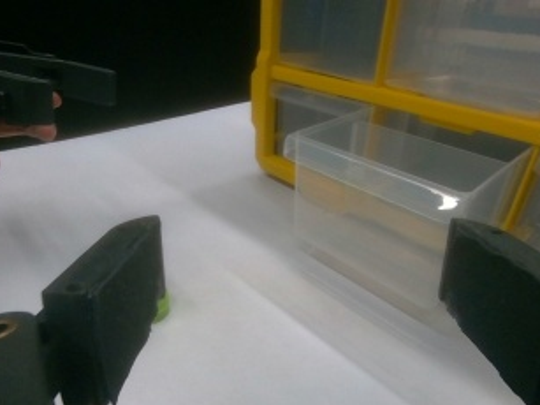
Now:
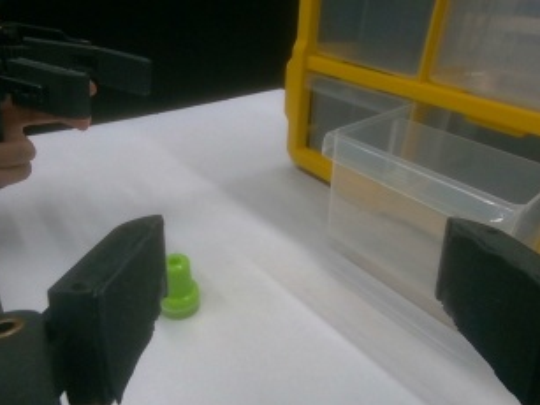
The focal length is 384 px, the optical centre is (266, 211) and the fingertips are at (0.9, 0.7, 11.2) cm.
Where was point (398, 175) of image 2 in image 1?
[361, 174]
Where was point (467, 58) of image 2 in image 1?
[420, 65]
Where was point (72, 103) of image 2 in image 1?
[36, 107]
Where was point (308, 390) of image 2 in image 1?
[279, 385]
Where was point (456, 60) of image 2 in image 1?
[409, 67]
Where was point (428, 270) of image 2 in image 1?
[395, 266]
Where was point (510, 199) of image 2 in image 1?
[459, 189]
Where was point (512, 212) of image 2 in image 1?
[460, 199]
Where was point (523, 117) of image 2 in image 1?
[471, 115]
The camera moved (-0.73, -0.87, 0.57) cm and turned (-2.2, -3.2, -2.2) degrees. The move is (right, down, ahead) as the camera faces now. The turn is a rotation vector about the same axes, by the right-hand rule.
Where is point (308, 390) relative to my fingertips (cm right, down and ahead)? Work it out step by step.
Match in image 1: (279, 385)
Lens distortion: small
Without the rotation = (279, 385) rotated by (2.2, 3.2, 2.2) degrees = (294, 369)
Disparity in y = 369 − 390 = -21 px
Pixels from centre = 369 − 211 = 158 px
Depth = (focal length × move down − pixels from centre × move ahead) / disparity = (384 × (-0.87) − 158 × 0.57) / (-21) = (-334.08 − 90.06) / (-21) = -424.14 / (-21) = 20.2 cm
Right of the camera = (x − centre x) × depth / focal length = (308 − 266) × 20.2 / 384 = 2.2 cm
Down from the camera = (y − centre y) × depth / focal length = (390 − 211) × 20.2 / 384 = 9.4 cm
From the fingertips = (right, down, depth) − fingertips = (2.2, 9.4, 20.2) − (0.9, 0.7, 11.2) = (1.3, 8.7, 9.0) cm
Is that point where the fingertips would close? no
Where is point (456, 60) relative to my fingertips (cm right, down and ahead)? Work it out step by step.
Match in image 1: (409, 67)
Lens distortion: small
Without the rotation = (409, 67) rotated by (2.2, 3.2, 2.2) degrees = (442, 53)
Disparity in x = 442 − 456 = -14 px
Pixels from centre = 442 − 266 = 176 px
Depth = (focal length × move right − pixels from centre × move ahead) / disparity = (384 × (-0.73) − 176 × 0.57) / (-14) = (-280.32 − 100.32) / (-14) = -380.64 / (-14) = 27.2 cm
Right of the camera = (x − centre x) × depth / focal length = (456 − 266) × 27.2 / 384 = 13.5 cm
Down from the camera = (y − centre y) × depth / focal length = (60 − 211) × 27.2 / 384 = -10.7 cm
From the fingertips = (right, down, depth) − fingertips = (13.5, -10.7, 27.2) − (0.9, 0.7, 11.2) = (12.6, -11.4, 16.0) cm
Is that point where the fingertips would close? no
